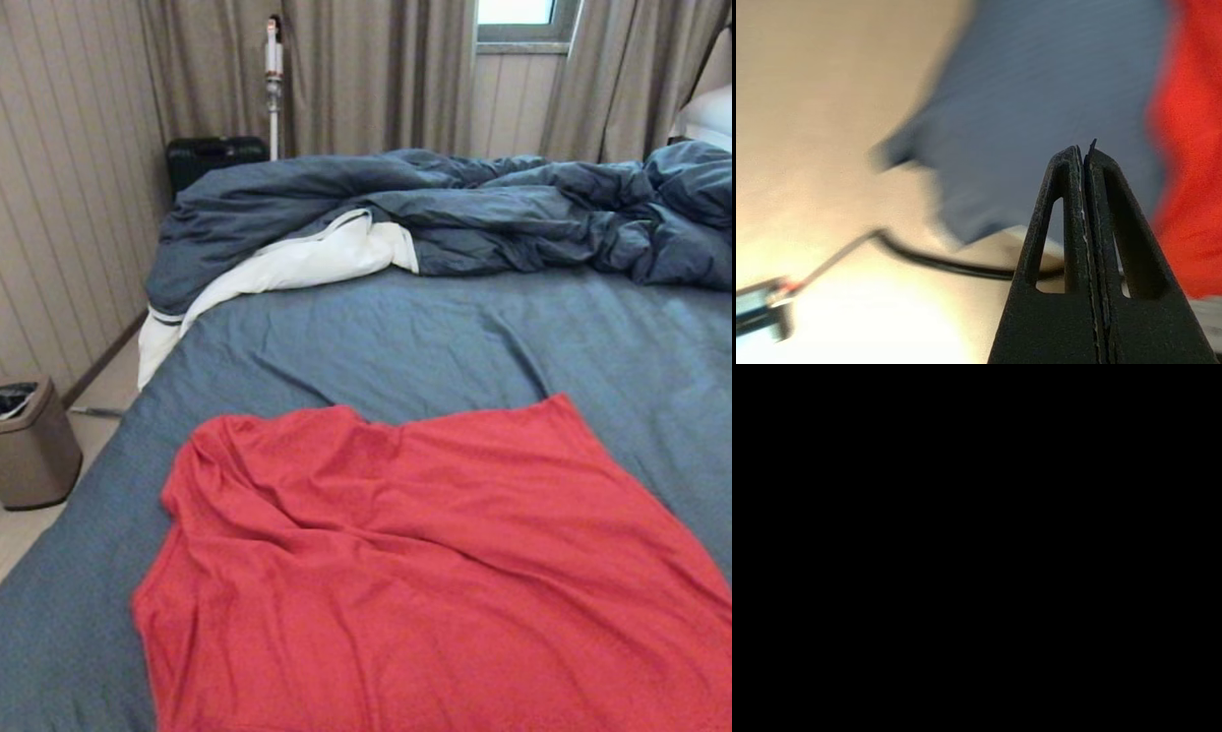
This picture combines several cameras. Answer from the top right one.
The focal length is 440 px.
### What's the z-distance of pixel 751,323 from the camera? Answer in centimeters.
I'd estimate 87 cm.

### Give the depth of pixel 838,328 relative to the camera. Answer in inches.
It's about 36 in away.

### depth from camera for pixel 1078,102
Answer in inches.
Estimated at 14 in.

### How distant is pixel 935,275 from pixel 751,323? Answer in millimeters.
Close to 337 mm.

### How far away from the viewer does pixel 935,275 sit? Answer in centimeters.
Close to 92 cm.

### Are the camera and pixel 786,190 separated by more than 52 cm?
Yes

